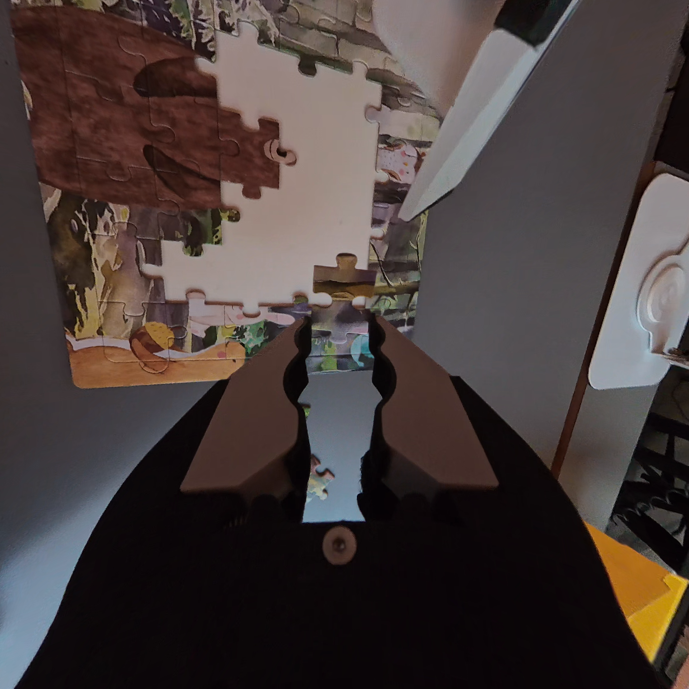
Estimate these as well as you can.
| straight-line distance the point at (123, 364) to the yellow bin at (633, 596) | 501 mm |
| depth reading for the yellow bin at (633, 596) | 292 mm |
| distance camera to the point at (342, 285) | 201 mm |
